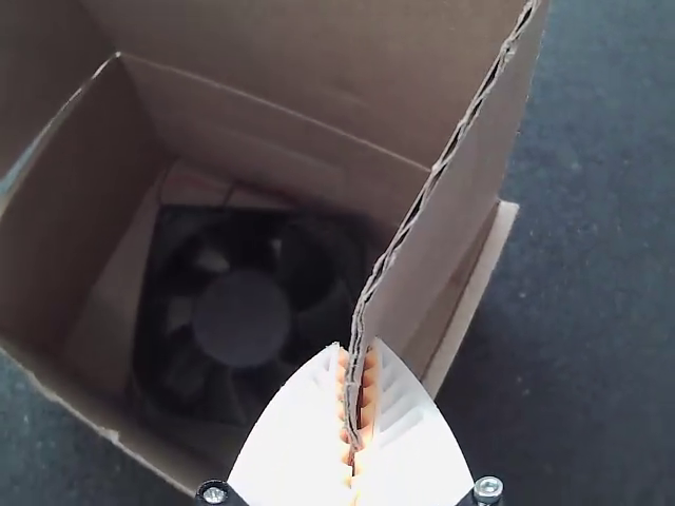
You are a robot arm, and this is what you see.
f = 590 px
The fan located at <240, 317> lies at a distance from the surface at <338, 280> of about 0.048 metres.
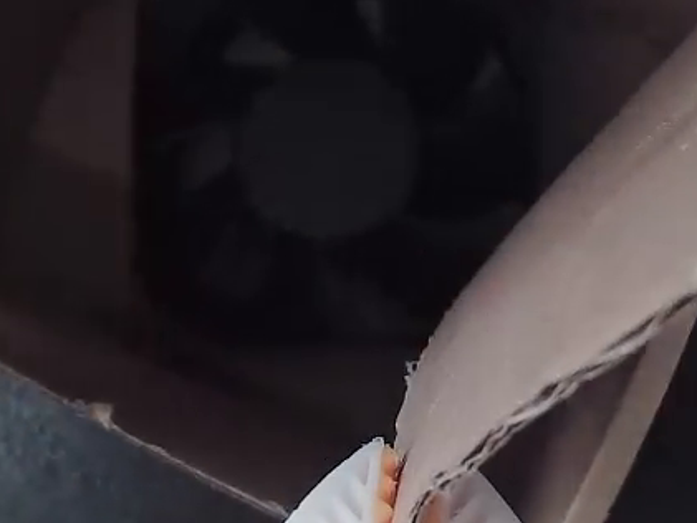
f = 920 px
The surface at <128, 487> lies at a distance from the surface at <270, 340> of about 0.063 metres.
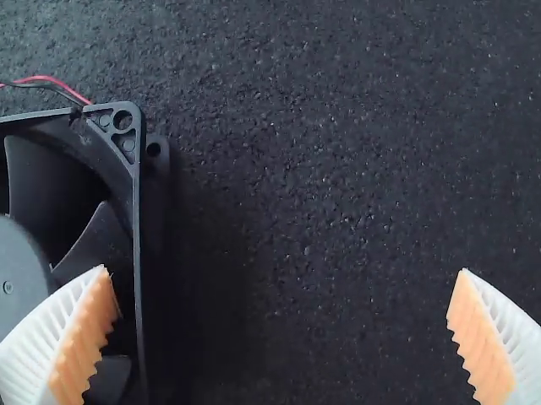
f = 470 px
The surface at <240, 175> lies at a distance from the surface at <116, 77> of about 0.055 metres.
